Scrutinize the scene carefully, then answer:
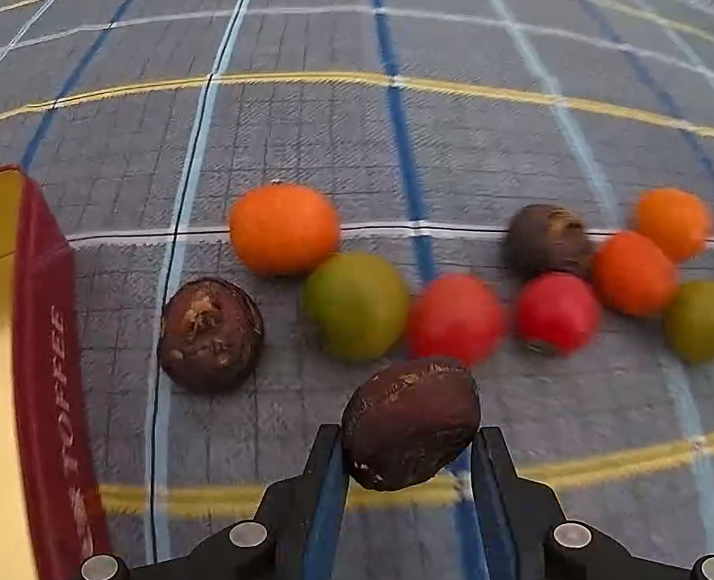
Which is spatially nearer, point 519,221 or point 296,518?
point 296,518

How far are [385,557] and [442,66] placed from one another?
26.7cm

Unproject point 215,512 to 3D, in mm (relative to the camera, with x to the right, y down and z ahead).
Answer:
(-46, 68, 140)

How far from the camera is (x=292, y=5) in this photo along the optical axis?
1.058ft

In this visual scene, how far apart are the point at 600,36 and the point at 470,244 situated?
28.8cm

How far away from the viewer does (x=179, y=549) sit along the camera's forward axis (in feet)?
0.43

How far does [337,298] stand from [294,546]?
95 millimetres

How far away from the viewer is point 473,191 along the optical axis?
0.730 ft

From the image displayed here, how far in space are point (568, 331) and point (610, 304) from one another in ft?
0.14

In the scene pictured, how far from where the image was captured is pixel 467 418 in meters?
0.11

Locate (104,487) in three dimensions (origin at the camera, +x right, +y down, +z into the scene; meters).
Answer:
(-0.085, 0.064, 0.141)

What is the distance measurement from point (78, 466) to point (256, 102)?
0.20m

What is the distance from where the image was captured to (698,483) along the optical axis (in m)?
0.15

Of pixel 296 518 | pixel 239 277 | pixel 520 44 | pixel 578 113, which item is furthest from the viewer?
pixel 520 44

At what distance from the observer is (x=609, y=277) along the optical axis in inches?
7.25

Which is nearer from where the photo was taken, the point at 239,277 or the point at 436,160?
the point at 239,277

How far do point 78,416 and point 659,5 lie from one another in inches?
25.91

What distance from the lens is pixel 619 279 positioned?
18.1cm

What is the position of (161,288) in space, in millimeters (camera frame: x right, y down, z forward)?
(-76, -1, 184)

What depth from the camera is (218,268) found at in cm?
19.1

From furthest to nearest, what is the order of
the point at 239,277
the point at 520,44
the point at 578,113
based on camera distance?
the point at 520,44 > the point at 578,113 > the point at 239,277

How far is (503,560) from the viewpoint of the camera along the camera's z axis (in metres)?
0.07

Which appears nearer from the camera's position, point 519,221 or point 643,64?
point 519,221
